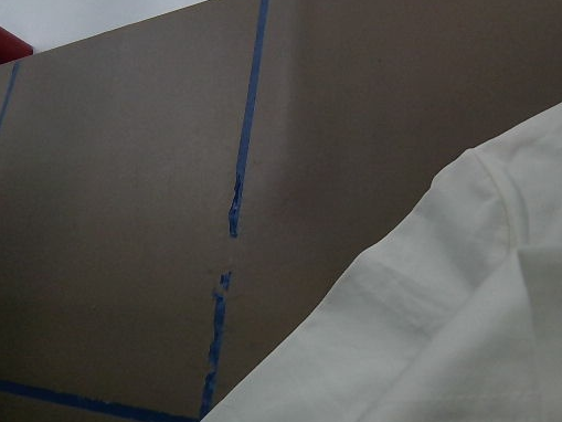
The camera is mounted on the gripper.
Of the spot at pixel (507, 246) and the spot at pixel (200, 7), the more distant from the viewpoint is the spot at pixel (200, 7).
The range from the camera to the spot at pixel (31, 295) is fifty-three centimetres.
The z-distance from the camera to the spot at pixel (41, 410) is forty-seven centimetres.
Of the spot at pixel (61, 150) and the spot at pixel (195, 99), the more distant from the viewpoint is the spot at pixel (61, 150).
